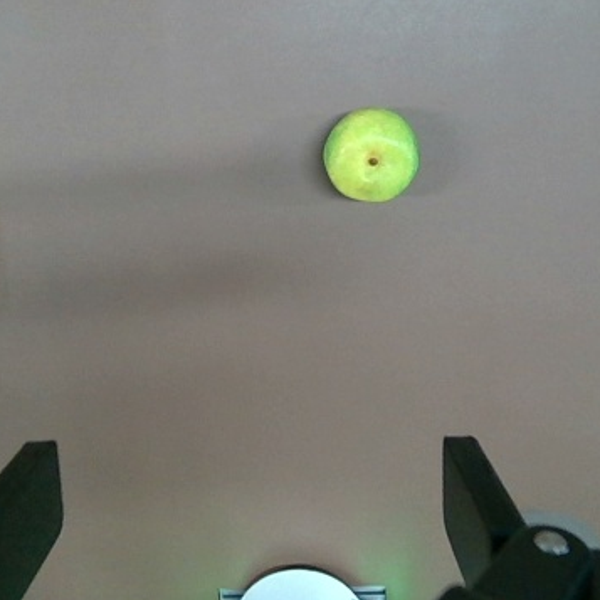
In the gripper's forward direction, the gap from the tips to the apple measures 15.3 inches.
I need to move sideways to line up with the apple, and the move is 3.1 inches to the right.
